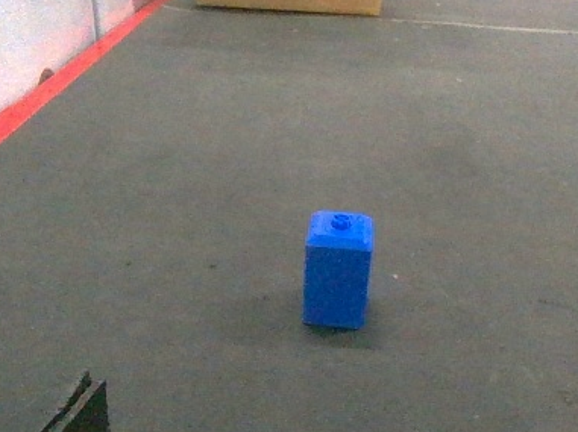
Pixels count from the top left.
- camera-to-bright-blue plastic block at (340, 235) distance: 419 millimeters.
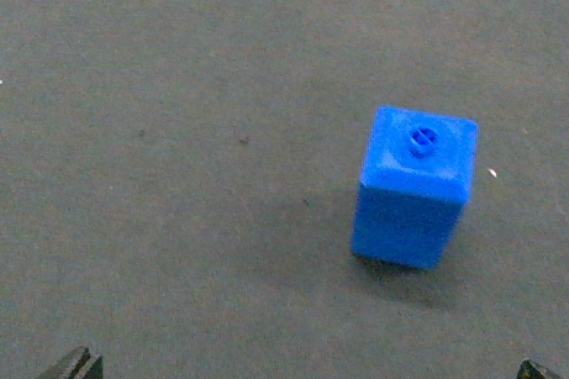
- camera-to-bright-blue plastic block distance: 216 millimeters.
